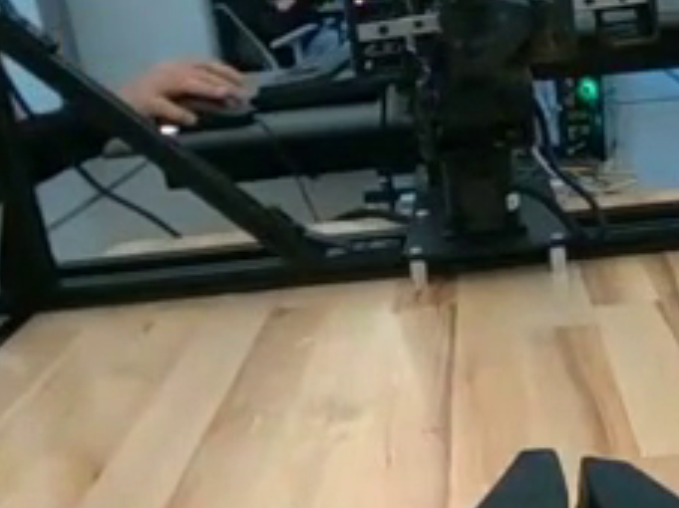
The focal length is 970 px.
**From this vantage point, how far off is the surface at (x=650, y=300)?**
25.1 inches.

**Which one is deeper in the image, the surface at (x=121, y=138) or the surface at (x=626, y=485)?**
The surface at (x=121, y=138).

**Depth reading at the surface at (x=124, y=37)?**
188.3 inches.

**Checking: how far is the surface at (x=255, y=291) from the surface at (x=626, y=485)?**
27.0 inches.

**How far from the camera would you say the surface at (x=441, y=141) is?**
29.3 inches.

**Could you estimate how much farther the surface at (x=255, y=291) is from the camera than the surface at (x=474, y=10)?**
8.9 inches.

